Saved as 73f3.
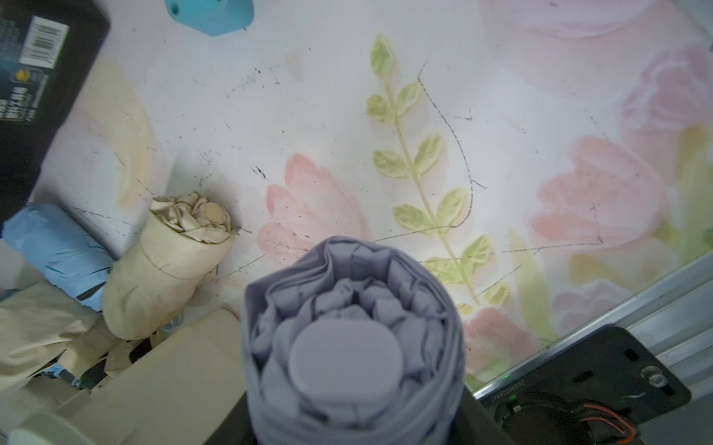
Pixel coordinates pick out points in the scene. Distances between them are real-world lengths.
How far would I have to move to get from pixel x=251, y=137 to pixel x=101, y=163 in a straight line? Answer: Approximately 188 mm
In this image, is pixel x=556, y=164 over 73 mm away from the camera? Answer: Yes
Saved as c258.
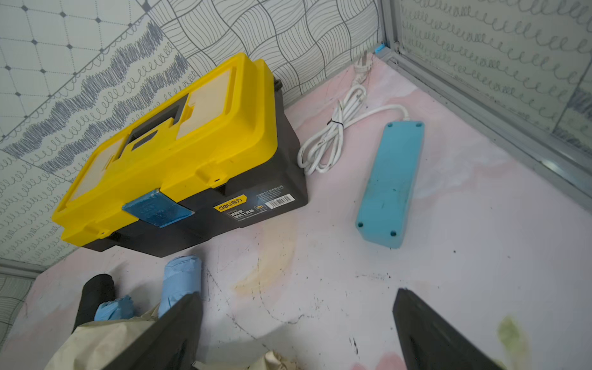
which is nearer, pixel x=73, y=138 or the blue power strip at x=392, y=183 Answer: The blue power strip at x=392, y=183
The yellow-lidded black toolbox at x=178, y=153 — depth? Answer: Approximately 228 mm
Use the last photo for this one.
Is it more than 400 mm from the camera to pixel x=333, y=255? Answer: No
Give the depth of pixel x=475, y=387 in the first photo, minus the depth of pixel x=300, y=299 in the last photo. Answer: -45 mm
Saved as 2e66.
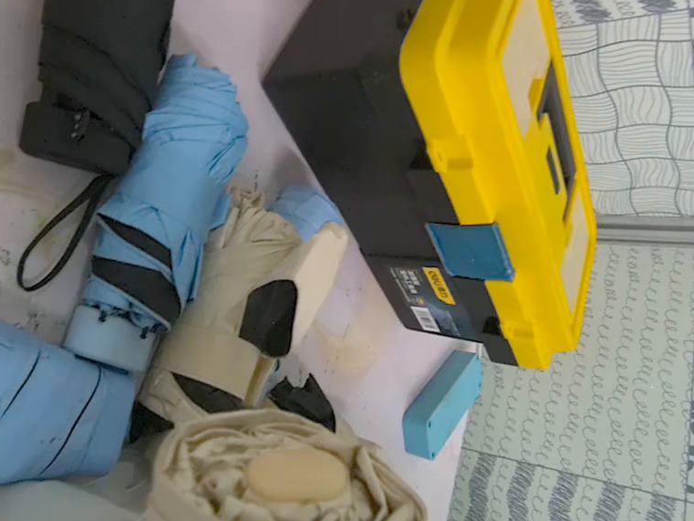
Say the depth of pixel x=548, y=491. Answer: Approximately 850 mm
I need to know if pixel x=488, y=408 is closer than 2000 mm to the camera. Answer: Yes
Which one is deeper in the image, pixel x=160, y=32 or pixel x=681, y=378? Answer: Pixel x=681, y=378
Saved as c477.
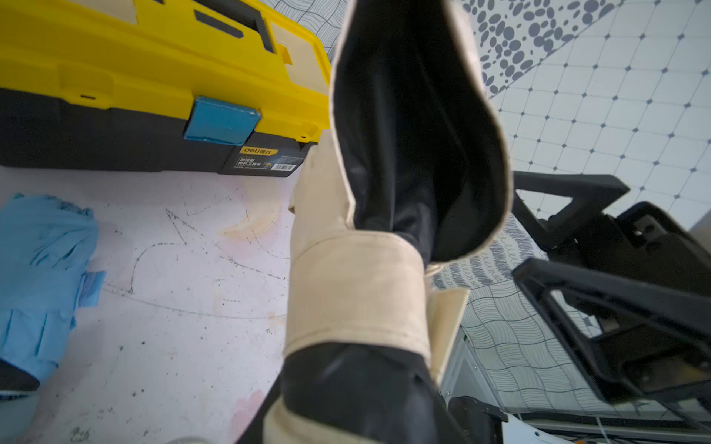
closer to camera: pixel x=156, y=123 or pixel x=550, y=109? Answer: Pixel x=156, y=123
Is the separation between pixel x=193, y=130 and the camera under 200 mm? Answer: No
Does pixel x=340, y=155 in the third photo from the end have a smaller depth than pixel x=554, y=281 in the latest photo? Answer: No
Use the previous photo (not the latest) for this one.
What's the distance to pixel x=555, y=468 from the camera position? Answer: Approximately 859 mm
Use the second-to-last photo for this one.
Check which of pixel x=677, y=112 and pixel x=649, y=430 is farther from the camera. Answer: Pixel x=649, y=430
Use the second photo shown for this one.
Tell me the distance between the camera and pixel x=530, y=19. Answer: Approximately 238 mm
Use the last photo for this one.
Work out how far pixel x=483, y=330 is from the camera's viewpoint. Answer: Approximately 653 mm
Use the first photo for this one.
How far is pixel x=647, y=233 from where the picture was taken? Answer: Approximately 169 mm
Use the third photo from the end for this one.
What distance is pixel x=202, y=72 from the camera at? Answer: Approximately 438 mm
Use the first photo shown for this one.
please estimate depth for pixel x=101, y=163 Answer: Approximately 267 mm
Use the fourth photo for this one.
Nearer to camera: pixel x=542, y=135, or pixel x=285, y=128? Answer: Pixel x=285, y=128
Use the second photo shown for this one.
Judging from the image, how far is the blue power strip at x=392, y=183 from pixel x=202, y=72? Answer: Approximately 418 mm
